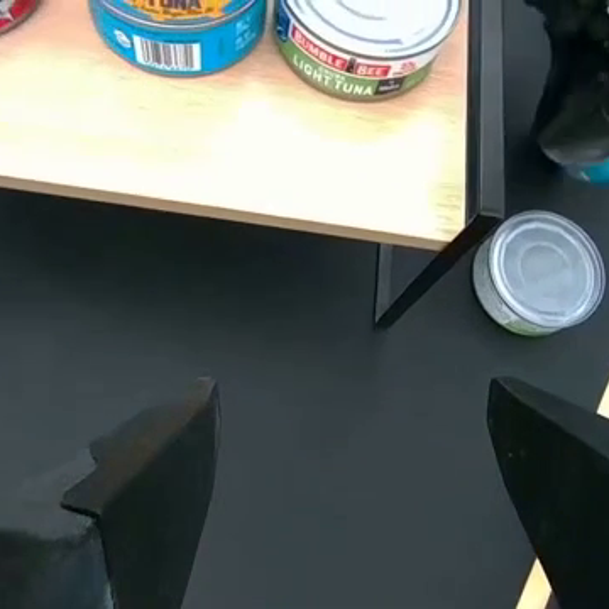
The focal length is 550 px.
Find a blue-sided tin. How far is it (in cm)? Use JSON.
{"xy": [175, 48], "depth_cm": 23.6}
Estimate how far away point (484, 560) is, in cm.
35.7
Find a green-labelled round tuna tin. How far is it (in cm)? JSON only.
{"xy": [357, 44], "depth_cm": 23.3}
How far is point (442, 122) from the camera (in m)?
0.265
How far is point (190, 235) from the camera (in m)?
0.390
